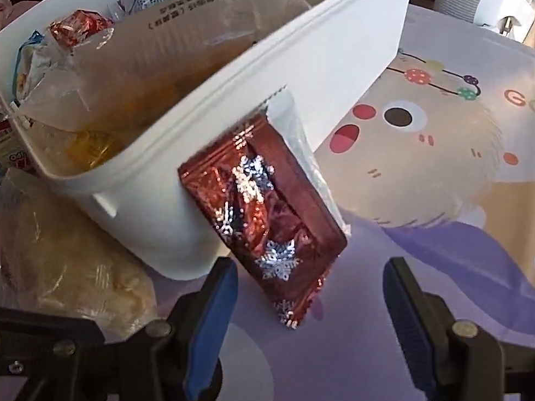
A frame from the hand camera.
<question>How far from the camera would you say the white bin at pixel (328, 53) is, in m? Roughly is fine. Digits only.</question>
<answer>0.14</answer>
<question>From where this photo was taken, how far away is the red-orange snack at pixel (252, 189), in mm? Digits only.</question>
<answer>108</answer>
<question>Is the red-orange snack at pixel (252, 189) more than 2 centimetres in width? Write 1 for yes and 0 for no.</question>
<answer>1</answer>
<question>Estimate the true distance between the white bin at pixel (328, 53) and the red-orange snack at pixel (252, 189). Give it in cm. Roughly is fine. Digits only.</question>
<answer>7</answer>
